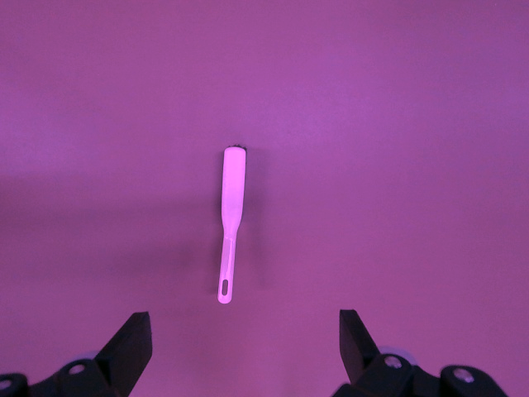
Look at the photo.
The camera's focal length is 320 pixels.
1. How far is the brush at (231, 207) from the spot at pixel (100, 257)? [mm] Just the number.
290
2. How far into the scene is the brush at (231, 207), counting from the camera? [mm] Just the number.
573
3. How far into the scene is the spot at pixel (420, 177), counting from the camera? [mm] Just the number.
617
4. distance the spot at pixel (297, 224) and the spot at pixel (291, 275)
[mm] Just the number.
104
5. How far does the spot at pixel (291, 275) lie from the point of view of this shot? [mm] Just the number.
641
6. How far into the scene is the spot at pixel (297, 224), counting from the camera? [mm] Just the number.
626
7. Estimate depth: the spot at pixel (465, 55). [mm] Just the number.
585
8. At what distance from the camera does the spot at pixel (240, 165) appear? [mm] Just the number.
562
